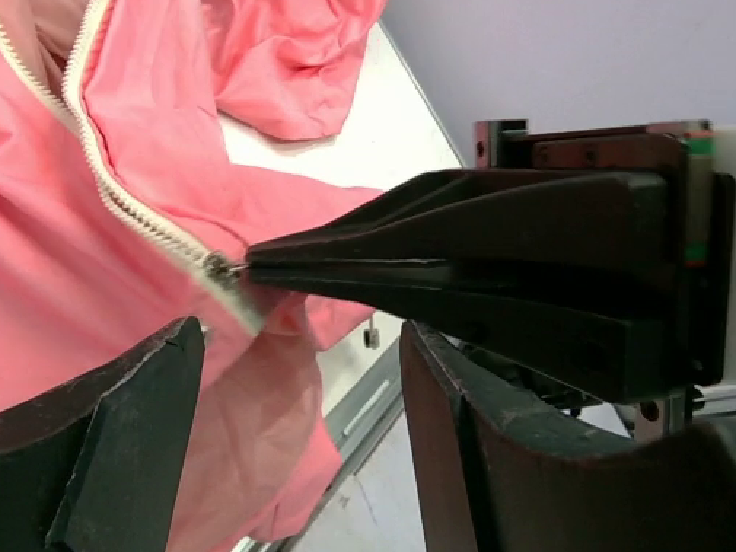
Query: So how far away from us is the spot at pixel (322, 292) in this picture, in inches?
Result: Looks like 7.3 in.
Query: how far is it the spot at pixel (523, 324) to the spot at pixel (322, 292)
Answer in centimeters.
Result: I get 6.3 cm.
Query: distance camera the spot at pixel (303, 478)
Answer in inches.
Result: Looks like 13.1 in.
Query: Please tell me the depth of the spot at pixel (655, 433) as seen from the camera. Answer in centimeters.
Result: Somewhere near 15.1 cm.
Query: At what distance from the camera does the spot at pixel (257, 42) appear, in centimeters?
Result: 46.3 cm.
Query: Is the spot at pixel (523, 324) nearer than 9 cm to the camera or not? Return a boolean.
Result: False
